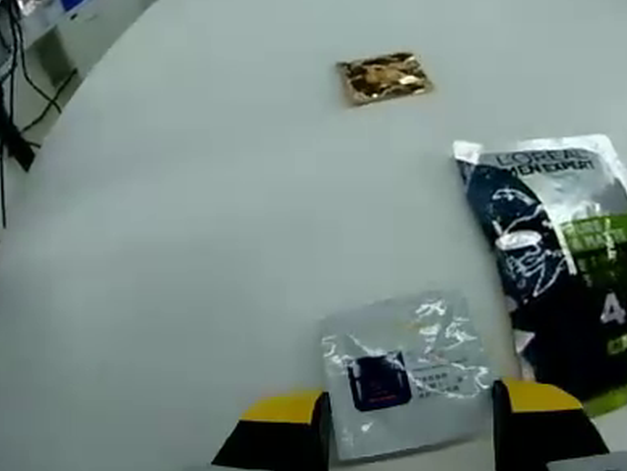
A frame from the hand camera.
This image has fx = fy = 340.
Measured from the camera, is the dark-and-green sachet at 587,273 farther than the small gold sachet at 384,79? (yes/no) No
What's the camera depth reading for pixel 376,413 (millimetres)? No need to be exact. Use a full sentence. The range from the camera to pixel 376,413 is 116 millimeters.
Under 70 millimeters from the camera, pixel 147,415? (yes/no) No
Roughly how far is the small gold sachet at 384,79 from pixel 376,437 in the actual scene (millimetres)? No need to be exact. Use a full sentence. Between the small gold sachet at 384,79 and pixel 376,437, the distance is 226 millimeters.
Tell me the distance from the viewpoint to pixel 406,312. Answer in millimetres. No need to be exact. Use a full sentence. Seen from the camera, pixel 406,312 lies at a depth of 136 millimeters.
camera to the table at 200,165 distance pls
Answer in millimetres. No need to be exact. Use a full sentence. The distance from the camera to the table at 200,165 is 221 millimeters.
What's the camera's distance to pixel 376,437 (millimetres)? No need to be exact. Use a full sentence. Pixel 376,437 is at a depth of 112 millimeters.
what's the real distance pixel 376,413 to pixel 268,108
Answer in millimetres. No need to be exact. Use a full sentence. As the crow flies, pixel 376,413 to pixel 268,108 is 209 millimeters.
